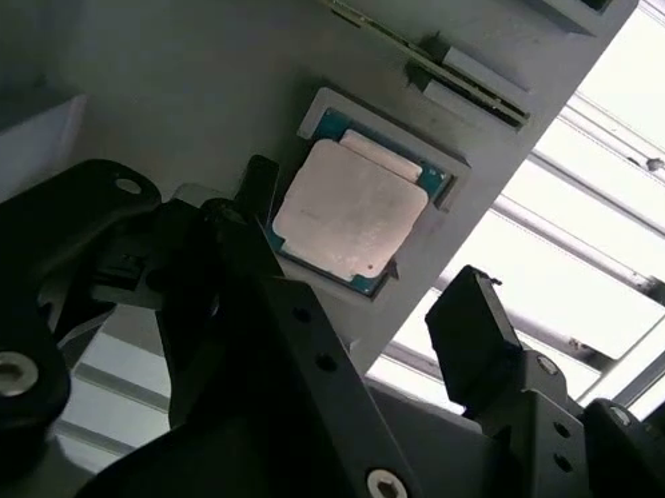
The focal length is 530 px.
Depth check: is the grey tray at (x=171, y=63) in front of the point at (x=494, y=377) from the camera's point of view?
No.
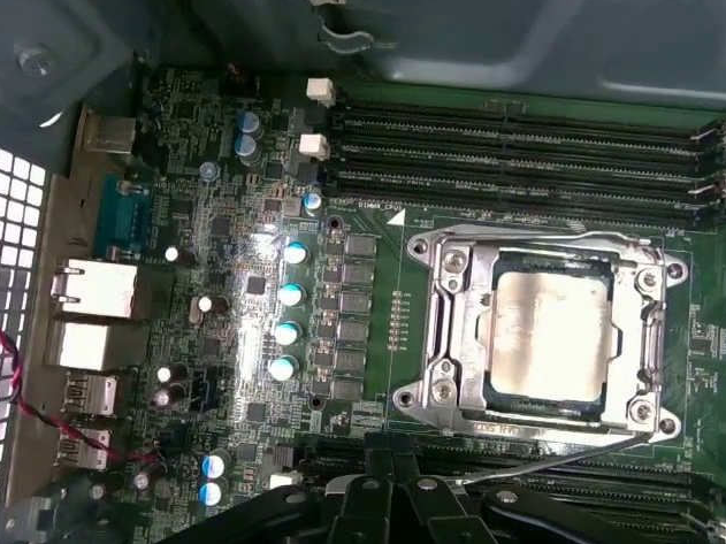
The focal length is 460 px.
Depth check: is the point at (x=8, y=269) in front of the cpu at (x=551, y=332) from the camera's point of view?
Yes.
